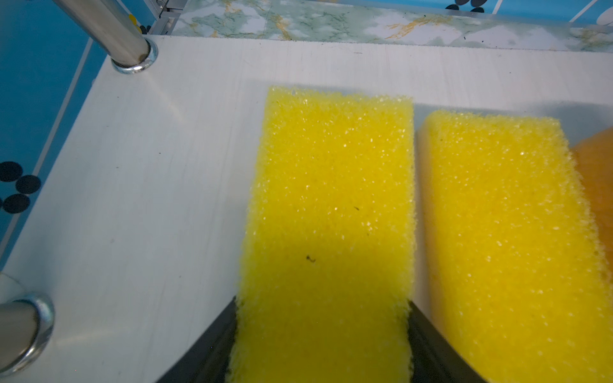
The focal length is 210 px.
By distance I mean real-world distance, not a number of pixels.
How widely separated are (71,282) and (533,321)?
20.7cm

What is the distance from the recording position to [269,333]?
7.7 cm

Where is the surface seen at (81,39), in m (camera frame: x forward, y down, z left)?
(0.239, -0.143, 0.268)

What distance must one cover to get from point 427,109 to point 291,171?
4.15 inches

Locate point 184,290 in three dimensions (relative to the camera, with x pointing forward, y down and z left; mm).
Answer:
(105, 52, 67)

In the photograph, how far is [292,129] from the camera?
95 millimetres

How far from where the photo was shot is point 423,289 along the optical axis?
4.15 inches

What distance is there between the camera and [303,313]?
0.078 m

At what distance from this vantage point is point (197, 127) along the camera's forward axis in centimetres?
13.6

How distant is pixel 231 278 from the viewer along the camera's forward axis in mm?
107

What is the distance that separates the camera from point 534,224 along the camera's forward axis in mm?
97

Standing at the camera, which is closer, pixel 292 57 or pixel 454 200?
pixel 454 200

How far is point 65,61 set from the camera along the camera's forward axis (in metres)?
0.229

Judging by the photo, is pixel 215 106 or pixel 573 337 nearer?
pixel 573 337

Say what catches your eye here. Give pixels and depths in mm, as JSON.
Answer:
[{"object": "yellow sponge", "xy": [331, 199], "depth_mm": 88}]

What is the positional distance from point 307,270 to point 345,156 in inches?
1.80

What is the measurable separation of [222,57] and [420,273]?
0.182 m
